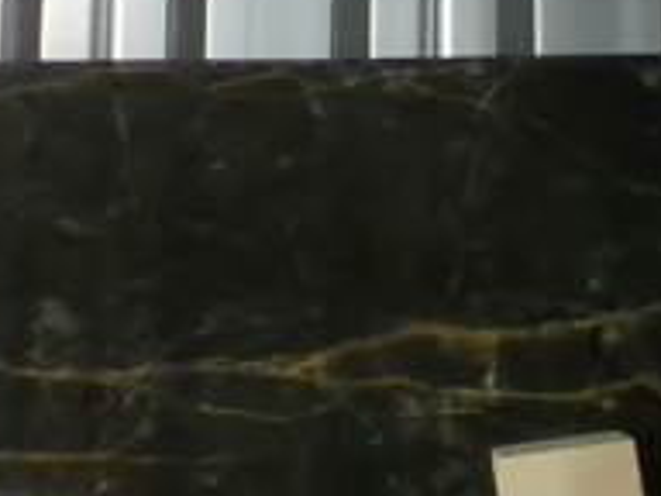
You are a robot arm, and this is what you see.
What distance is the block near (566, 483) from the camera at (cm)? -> Approx. 33.6 centimetres.
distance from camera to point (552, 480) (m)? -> Approx. 0.338 metres.
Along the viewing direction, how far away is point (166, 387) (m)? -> Approx. 0.369 metres.
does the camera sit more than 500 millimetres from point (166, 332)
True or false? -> False.
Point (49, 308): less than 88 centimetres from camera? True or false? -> True.
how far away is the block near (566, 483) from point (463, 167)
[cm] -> Approx. 7.8 centimetres.
